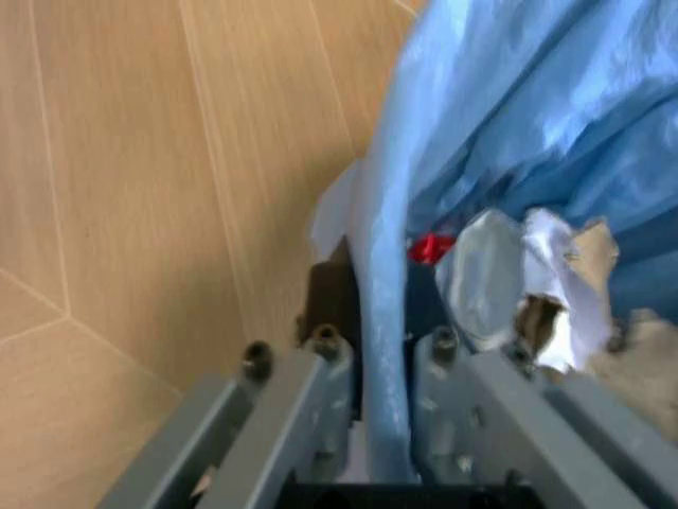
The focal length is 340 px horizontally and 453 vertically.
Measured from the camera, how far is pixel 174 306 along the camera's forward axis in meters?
0.325

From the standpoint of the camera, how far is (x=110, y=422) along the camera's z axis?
29.9cm

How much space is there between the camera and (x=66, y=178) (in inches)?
13.20

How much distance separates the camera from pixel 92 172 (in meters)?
0.339

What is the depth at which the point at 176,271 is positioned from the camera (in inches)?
13.02

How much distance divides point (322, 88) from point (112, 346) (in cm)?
28.3

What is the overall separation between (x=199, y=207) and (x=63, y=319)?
0.142 metres

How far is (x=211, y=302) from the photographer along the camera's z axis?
329mm

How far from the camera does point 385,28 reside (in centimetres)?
40.4

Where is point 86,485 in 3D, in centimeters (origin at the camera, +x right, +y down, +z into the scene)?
(-21.1, 14.4, 28.7)

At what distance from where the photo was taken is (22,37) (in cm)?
35.1

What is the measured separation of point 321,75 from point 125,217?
23.1cm

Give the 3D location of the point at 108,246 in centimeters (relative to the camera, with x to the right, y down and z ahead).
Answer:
(-21.9, -0.7, 32.8)

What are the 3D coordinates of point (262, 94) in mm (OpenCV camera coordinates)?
(-80, -130, 369)

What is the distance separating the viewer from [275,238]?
347 millimetres

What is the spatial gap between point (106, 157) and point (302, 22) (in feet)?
0.770

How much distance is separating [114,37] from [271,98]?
17.5cm

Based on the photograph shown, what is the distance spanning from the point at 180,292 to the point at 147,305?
0.100 feet

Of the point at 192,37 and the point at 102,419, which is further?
the point at 192,37
